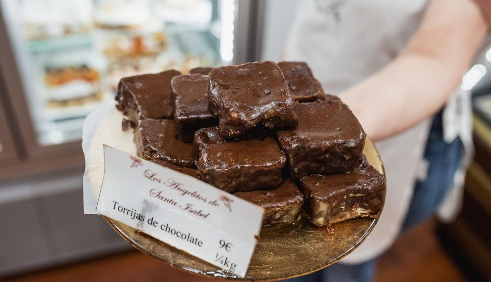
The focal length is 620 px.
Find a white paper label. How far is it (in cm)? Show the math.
Pixel: (180, 210)
Edge pixels: (104, 175), (254, 245)
Size in the image = sqrt((254 - 104)^2 + (245 - 175)^2) = 166 px
Real size: about 10.5 cm
Distance from the camera = focal length * real size / size in the image = 620 * 10.5 / 166 = 39.2 cm
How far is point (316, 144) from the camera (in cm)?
42.4
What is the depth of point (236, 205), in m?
0.378
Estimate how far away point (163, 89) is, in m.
0.494
